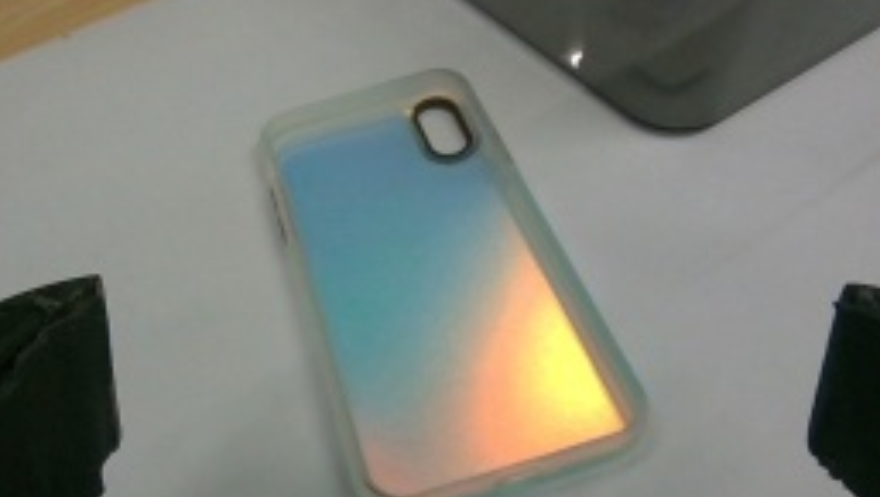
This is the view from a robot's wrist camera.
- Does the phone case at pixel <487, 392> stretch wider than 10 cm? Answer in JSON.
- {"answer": false}
